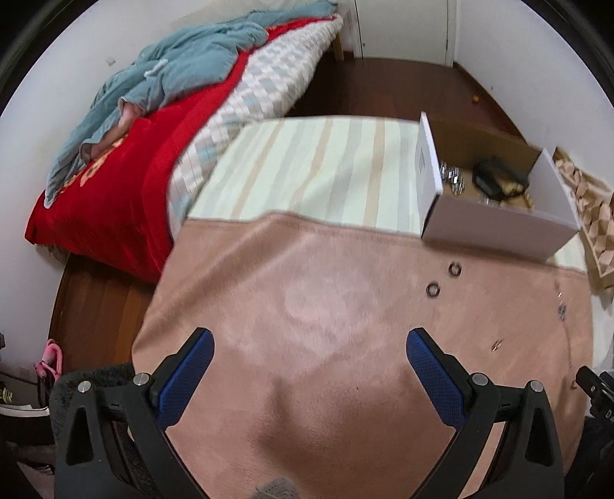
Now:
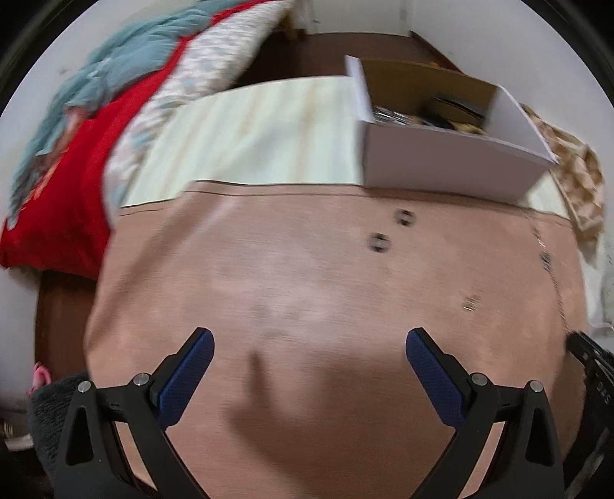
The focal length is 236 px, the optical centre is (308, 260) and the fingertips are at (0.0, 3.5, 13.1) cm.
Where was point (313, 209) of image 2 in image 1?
[381, 253]
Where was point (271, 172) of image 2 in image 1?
[345, 214]
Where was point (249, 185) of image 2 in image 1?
[325, 223]
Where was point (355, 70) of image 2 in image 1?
[427, 135]
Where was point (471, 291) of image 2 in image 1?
[499, 335]
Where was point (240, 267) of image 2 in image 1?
[312, 297]
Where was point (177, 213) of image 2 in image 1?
[255, 238]
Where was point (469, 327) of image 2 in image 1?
[493, 365]
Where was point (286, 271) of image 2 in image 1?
[354, 305]
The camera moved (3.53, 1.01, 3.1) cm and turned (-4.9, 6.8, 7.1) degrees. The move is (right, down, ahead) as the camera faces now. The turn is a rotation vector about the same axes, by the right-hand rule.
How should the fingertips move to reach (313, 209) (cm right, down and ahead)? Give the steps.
Match in image 1: (381, 253)
Lens distortion: too large to triangulate
Depth by eye ≈ 18.6 cm
Right of the camera = (x - centre x) × depth / focal length = (313 - 308) × 18.6 / 236 = 0.4 cm
Down from the camera = (y - centre y) × depth / focal length = (209 - 260) × 18.6 / 236 = -4.0 cm
Offset = (right, down, depth) - fingertips = (0.4, -4.0, 18.6) - (0.0, 3.5, 13.1) = (0.4, -7.5, 5.5) cm
If I closed now, would that point be between the fingertips? no
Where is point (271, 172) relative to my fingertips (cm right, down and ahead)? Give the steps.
Match in image 1: (345, 214)
Lens distortion: small
Corrected for the turn = (345, 214) rotated by (4.9, -6.8, -7.1) degrees = (310, 191)
Shift in x = 310 - 271 = 39 px
Pixels from centre = 310 - 308 = 2 px
Depth = (focal length × move right - pixels from centre × move ahead) / shift = (236 × 3.53 - 2 × 3.1) / 39 = (833.08 - 6.2) / 39 = 826.88 / 39 = 21.2 cm
Right of the camera ≈ -3.6 cm
Down from the camera ≈ -8.4 cm
Offset = (right, down, depth) - fingertips = (-3.6, -8.4, 21.2) - (0.0, 3.5, 13.1) = (-3.6, -11.9, 8.1) cm
If I closed now, would that point be between the fingertips? no
